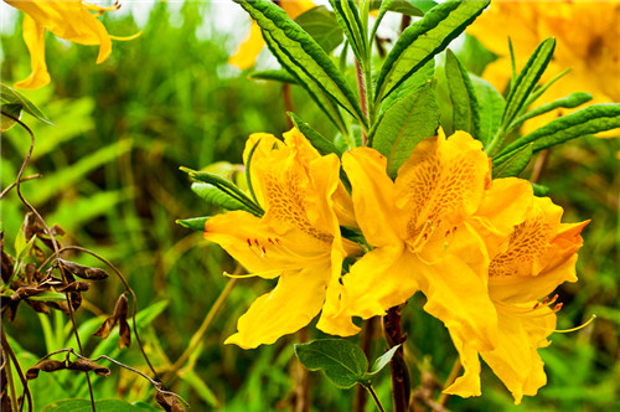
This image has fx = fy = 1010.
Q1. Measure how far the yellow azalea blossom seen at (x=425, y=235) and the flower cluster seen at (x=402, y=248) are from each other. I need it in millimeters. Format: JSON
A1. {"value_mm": 11}

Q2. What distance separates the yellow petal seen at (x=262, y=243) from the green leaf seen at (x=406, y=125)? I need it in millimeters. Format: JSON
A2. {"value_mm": 60}

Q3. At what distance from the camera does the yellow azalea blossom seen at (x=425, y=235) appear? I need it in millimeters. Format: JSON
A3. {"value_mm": 315}

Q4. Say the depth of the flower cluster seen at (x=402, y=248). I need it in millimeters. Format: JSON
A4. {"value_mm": 308}

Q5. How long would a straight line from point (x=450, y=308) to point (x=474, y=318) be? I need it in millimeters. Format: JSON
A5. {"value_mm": 8}

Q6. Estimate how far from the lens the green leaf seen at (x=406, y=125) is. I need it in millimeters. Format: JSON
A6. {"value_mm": 300}

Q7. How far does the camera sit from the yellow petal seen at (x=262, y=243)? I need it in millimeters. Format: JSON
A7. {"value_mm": 322}

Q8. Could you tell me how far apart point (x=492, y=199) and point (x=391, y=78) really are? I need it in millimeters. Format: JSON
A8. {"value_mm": 49}

